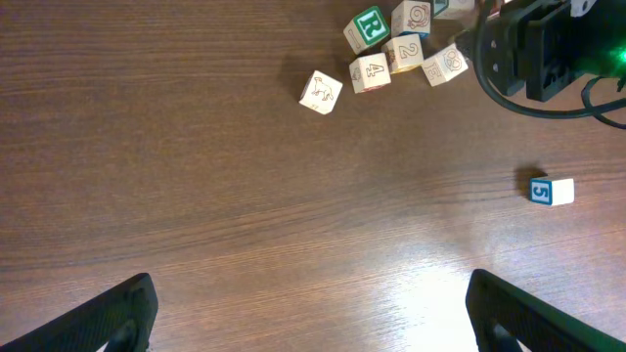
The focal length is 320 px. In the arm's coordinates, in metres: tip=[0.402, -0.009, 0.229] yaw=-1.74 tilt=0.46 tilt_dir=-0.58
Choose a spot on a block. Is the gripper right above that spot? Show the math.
Block: at (366, 30)
Where the gripper would land: (268, 200)
Offset right in the image ≈ 0.092 m
Offset up in the image ≈ 0.168 m
Image right, in the arm's axes = (cos(yaw), sin(yaw)) = (cos(-1.74), sin(-1.74)) = (-0.168, -0.986)
Image up, in the arm's axes = (-sin(yaw), cos(yaw)) = (0.986, -0.168)
Move = offset right · image right + offset up · image up = 0.092 · (-0.168, -0.986) + 0.168 · (0.986, -0.168) = (0.150, -0.119) m
Target = tip + move = (0.402, -0.009) + (0.150, -0.119) = (0.552, -0.128) m
Length of the move = √(0.150² + (-0.119)²) = 0.191 m
Lined up (within 0.02 m)? 0.191 ≥ 0.02, so no
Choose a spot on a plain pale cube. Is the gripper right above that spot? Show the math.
Plain pale cube: at (320, 94)
Where the gripper would land: (268, 200)
Offset right in the image ≈ 0.047 m
Offset up in the image ≈ 0.104 m
Image right, in the arm's axes = (cos(yaw), sin(yaw)) = (cos(-1.74), sin(-1.74)) = (-0.168, -0.986)
Image up, in the arm's axes = (-sin(yaw), cos(yaw)) = (0.986, -0.168)
Move = offset right · image right + offset up · image up = 0.047 · (-0.168, -0.986) + 0.104 · (0.986, -0.168) = (0.095, -0.064) m
Target = tip + move = (0.402, -0.009) + (0.095, -0.064) = (0.497, -0.073) m
Length of the move = √(0.095² + (-0.064)²) = 0.115 m
Lined up (within 0.02 m)? 0.115 ≥ 0.02, so no
